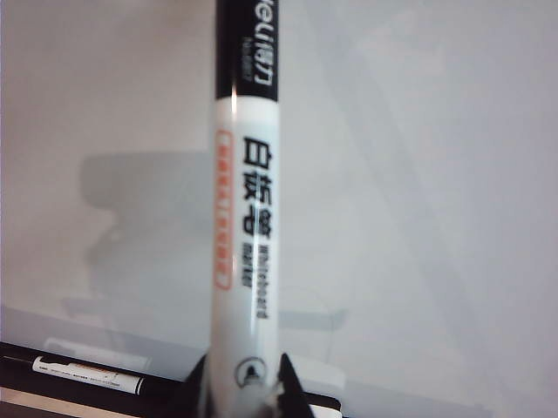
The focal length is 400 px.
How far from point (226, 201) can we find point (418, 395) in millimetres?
303

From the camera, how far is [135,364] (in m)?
0.375

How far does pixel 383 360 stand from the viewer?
0.297m

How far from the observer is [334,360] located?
0.306 m

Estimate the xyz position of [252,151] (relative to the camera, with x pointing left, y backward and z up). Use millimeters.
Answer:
(7, -91, 13)

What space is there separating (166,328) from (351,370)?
0.151 metres

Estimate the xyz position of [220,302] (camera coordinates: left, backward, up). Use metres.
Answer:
(0.014, -0.087, -0.021)

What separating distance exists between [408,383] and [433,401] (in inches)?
1.37

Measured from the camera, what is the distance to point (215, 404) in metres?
0.083

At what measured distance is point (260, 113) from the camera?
92 mm

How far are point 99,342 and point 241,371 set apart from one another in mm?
322

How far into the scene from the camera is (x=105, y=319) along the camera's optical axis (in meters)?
0.327

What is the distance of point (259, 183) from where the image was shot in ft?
0.300

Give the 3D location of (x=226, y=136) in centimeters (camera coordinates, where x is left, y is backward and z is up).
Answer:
(1.3, -9.0, 1.6)

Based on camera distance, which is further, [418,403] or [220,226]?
[418,403]

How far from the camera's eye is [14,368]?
39.4 centimetres

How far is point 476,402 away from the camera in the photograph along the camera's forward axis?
12.27 inches

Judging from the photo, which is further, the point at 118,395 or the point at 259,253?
the point at 118,395

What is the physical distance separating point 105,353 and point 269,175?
348 mm

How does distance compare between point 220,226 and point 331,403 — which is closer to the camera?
point 220,226
